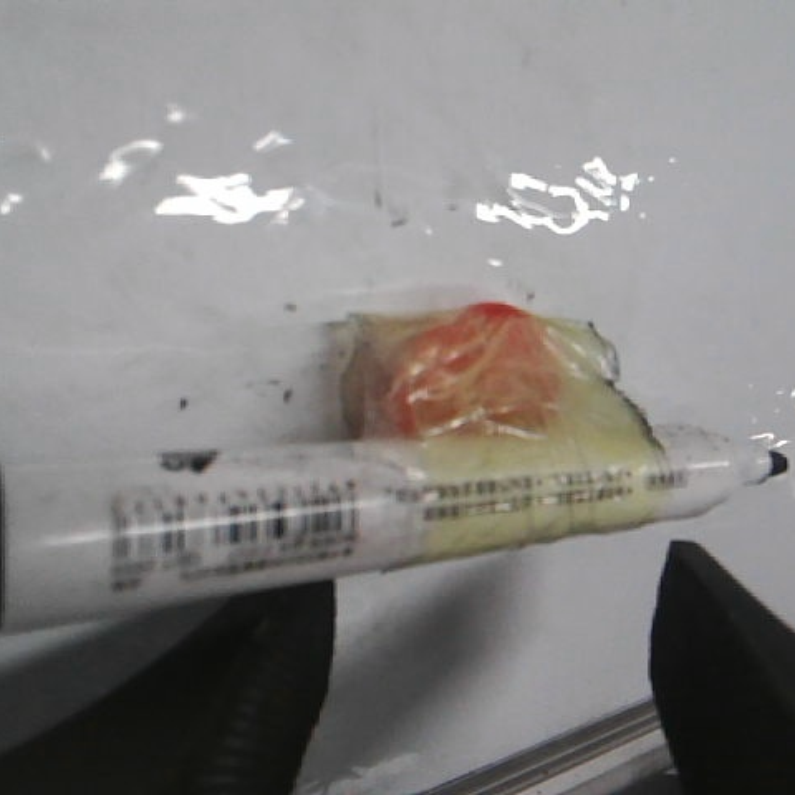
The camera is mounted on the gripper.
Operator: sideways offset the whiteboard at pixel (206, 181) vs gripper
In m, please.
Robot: 0.03 meters to the left
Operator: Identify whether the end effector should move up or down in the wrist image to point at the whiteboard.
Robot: Up
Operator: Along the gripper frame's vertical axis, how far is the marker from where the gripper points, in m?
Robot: 0.03 meters up
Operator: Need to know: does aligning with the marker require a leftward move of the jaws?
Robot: Yes
